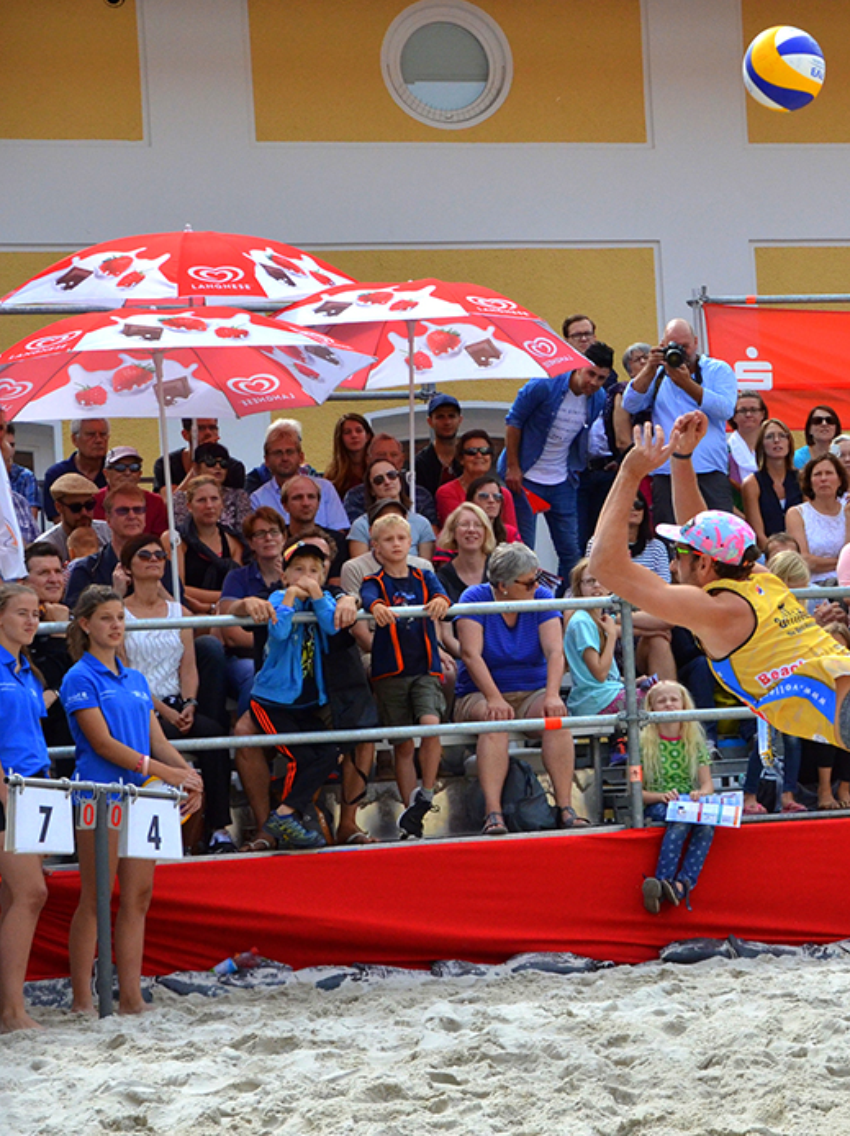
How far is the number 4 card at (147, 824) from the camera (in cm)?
1407.8
